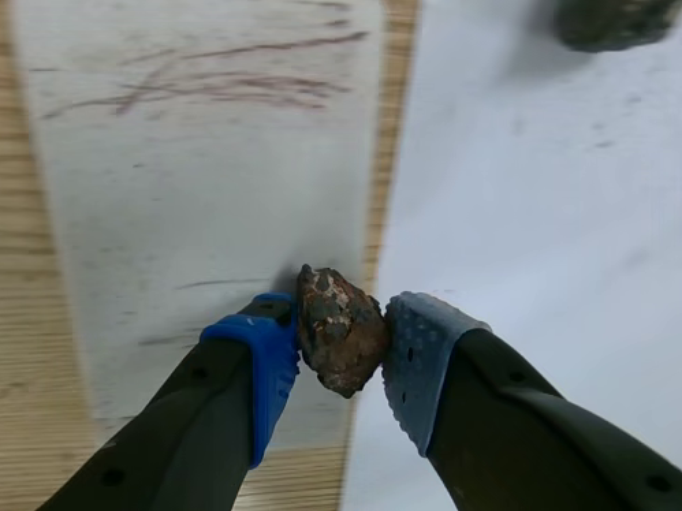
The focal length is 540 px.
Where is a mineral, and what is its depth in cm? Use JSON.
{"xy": [339, 329], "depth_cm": 12.3}
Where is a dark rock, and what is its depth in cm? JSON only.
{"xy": [619, 8], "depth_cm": 8.7}
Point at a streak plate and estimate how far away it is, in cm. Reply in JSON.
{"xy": [197, 189], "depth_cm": 9.9}
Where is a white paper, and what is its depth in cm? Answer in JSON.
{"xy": [565, 230], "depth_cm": 12.6}
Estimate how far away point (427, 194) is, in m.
0.12
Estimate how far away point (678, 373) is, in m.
0.15
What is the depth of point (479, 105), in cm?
10.9
